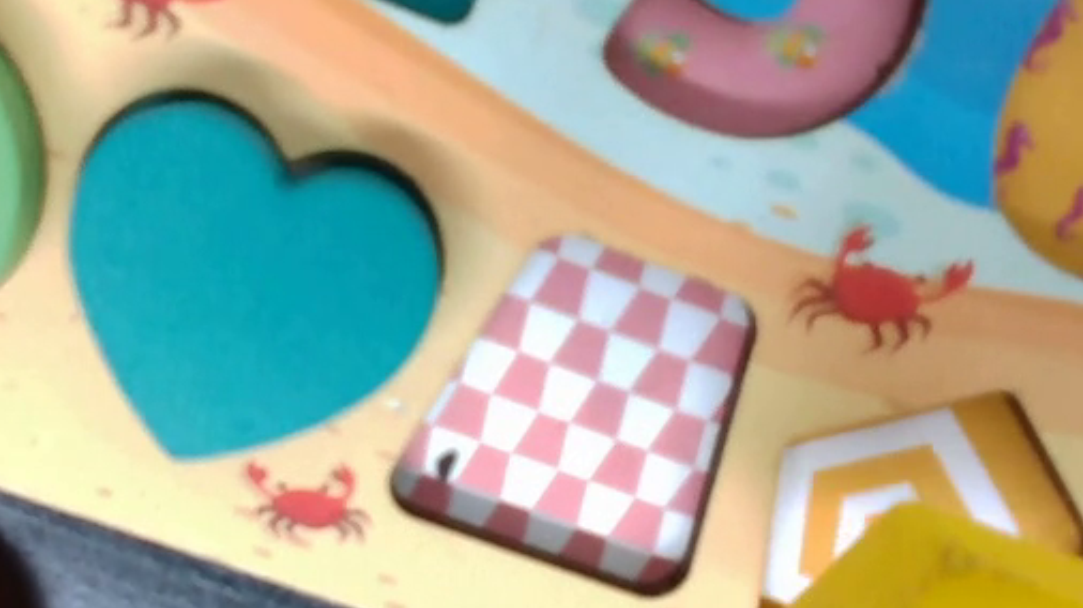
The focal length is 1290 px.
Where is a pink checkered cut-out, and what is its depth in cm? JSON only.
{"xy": [581, 414], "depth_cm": 14.0}
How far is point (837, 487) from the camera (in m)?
0.140
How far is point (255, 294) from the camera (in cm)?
12.6
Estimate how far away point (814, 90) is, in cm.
12.9
